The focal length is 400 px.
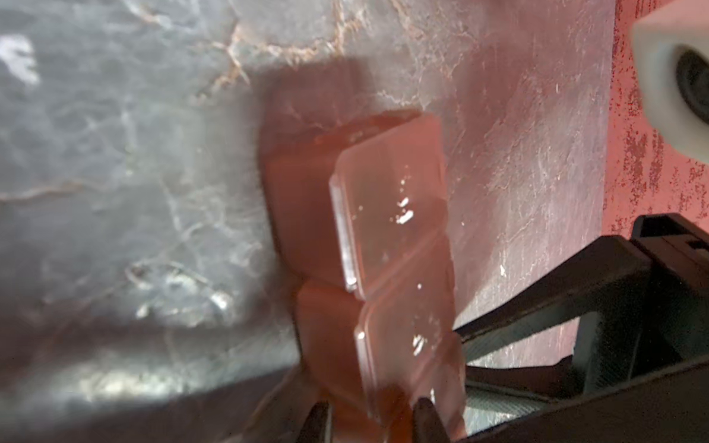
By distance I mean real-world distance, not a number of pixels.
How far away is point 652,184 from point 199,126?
63.0cm

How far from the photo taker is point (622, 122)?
52.8 centimetres

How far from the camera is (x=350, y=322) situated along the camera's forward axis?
0.082 m

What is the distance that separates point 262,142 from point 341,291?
33 mm

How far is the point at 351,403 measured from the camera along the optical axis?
0.301ft

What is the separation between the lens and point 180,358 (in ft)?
0.247

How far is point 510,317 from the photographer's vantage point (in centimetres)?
12.7

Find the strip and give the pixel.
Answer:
[386,221]

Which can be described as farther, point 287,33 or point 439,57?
point 439,57

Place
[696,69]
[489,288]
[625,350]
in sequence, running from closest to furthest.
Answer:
[696,69]
[625,350]
[489,288]

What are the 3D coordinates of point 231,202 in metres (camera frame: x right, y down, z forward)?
(-0.024, -0.004, 0.079)

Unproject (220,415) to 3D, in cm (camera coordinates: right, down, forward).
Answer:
(-2.6, 3.6, 8.3)

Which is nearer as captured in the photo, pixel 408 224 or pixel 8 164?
pixel 8 164

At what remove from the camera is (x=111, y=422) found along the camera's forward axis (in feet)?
0.221

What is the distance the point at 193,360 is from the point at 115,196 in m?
0.032

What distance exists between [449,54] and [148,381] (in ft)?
0.424

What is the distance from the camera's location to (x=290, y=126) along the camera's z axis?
88 mm

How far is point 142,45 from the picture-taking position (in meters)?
0.063
